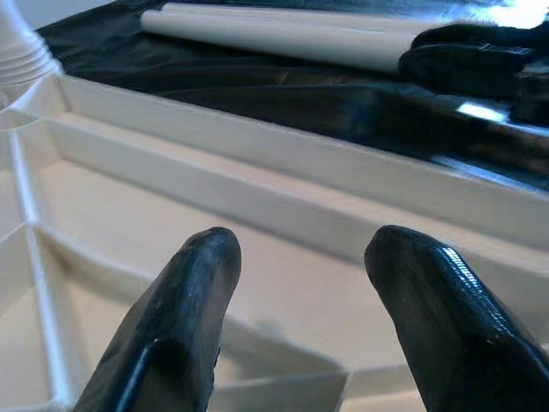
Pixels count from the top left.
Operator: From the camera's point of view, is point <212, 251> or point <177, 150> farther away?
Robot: point <177, 150>
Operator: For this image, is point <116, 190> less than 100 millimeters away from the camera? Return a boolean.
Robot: False
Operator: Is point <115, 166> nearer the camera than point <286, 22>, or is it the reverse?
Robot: point <115, 166>
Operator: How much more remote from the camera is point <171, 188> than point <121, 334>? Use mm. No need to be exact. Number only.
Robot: 159
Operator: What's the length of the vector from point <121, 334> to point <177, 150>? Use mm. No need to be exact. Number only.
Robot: 205
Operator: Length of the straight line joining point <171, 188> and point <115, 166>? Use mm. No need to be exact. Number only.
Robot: 53
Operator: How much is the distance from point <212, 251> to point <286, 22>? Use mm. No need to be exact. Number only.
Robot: 342
